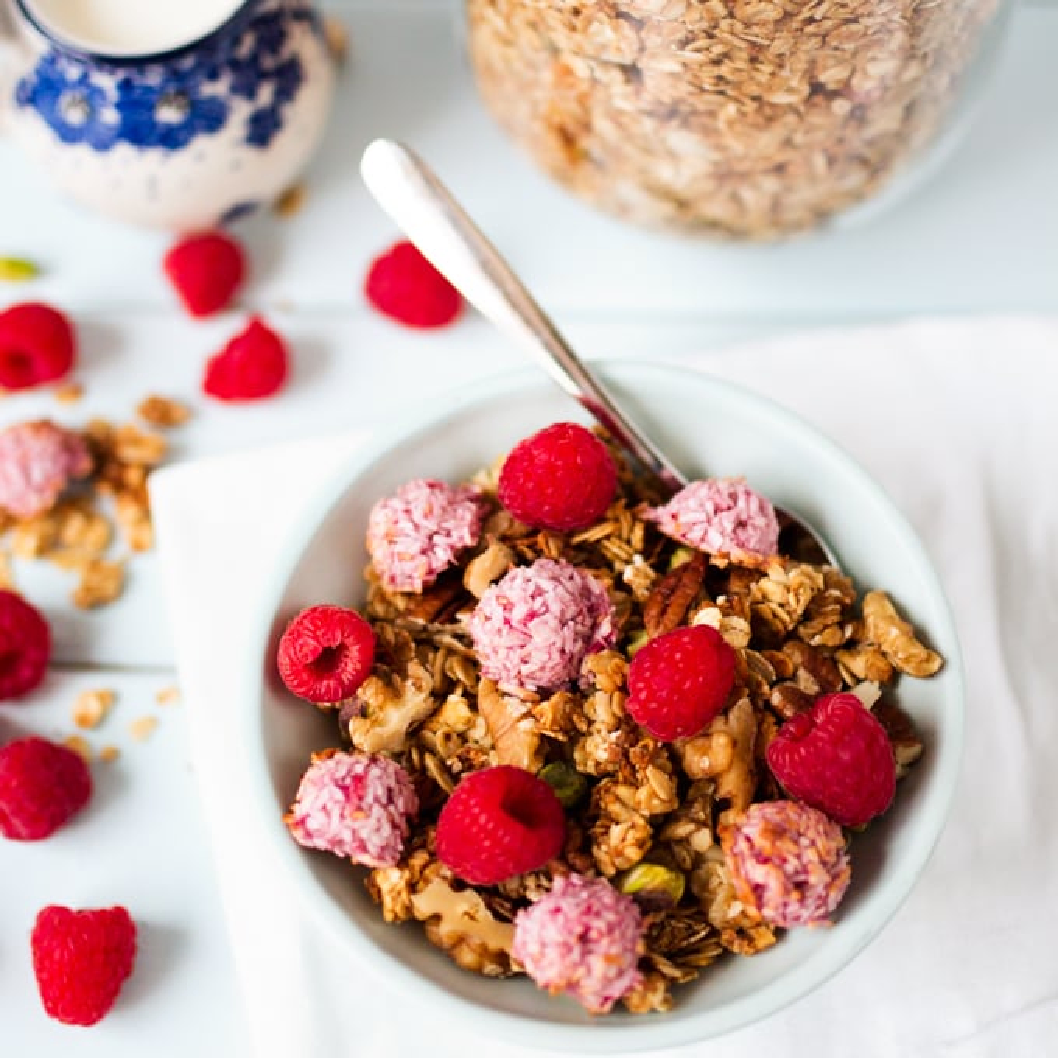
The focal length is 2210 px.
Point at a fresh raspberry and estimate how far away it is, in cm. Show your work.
Pixel: (836, 760)
Endpoints: (792, 718), (886, 808)
Apparent size = sqrt((886 - 792)^2 + (808 - 718)^2) = 130 px
Real size ≈ 2.2 cm
Depth = focal length * real size / apparent size = 2210 * 2.2 / 130 = 37.4 cm
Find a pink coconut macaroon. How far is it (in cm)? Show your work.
Pixel: (540, 626)
Endpoints: (478, 657), (606, 592)
Apparent size = sqrt((606 - 478)^2 + (657 - 592)^2) = 144 px
Real size ≈ 2.6 cm
Depth = focal length * real size / apparent size = 2210 * 2.6 / 144 = 39.9 cm
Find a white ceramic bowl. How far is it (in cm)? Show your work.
Pixel: (699, 450)
Endpoints: (263, 798), (942, 593)
Apparent size = sqrt((942 - 263)^2 + (798 - 593)^2) = 709 px
Real size ≈ 13.2 cm
Depth = focal length * real size / apparent size = 2210 * 13.2 / 709 = 41.1 cm
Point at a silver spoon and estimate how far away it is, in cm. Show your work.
Pixel: (518, 308)
Endpoints: (364, 159), (836, 560)
Apparent size = sqrt((836 - 364)^2 + (560 - 159)^2) = 619 px
Real size ≈ 11.8 cm
Depth = focal length * real size / apparent size = 2210 * 11.8 / 619 = 42.1 cm
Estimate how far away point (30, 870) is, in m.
0.48
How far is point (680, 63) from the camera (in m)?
0.42
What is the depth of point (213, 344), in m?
0.52
